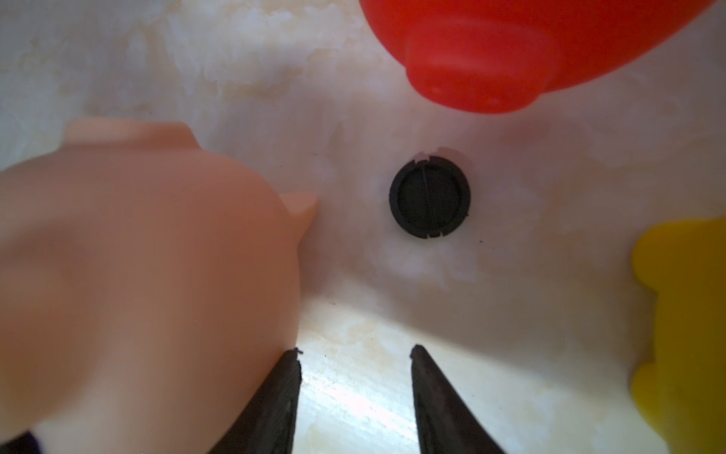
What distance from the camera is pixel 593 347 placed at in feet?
0.338

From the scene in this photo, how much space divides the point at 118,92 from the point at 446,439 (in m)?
0.288

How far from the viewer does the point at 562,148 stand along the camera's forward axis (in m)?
0.109

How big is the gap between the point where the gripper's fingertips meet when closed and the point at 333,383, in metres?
0.053

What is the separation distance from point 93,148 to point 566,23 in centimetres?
12.2

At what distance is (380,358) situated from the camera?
5.07 inches

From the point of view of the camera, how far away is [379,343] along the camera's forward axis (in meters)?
0.129

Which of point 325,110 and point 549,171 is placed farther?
point 325,110

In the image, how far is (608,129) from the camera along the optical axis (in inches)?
4.11

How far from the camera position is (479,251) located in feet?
0.384

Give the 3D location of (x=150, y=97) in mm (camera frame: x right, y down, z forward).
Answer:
(-151, -84, 189)

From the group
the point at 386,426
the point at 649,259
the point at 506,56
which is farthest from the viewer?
the point at 386,426

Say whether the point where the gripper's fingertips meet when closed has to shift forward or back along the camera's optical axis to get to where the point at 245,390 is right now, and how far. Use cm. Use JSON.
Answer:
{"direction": "back", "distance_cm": 2.1}

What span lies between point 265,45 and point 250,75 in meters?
0.020

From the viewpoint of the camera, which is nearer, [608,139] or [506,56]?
[506,56]

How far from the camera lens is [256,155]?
0.158m

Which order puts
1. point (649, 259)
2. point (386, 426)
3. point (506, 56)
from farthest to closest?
point (386, 426), point (649, 259), point (506, 56)

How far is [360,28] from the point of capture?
0.459 feet

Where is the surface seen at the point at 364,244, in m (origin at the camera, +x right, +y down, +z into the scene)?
(0.006, 0.013, 0.134)

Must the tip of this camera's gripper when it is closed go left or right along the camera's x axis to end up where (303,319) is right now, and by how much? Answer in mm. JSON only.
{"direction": "left", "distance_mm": 29}

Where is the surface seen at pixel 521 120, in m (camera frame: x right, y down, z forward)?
(0.076, -0.041, 0.114)

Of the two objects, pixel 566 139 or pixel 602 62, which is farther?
pixel 566 139

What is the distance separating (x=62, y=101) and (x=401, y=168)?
0.304m

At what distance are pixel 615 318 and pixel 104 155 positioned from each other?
0.599 ft

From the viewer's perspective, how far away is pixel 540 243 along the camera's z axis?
11.0 centimetres

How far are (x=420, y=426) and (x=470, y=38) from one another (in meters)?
0.109

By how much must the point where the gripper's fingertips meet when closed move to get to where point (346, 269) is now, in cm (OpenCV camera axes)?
(-0.4, -2.5, 4.1)
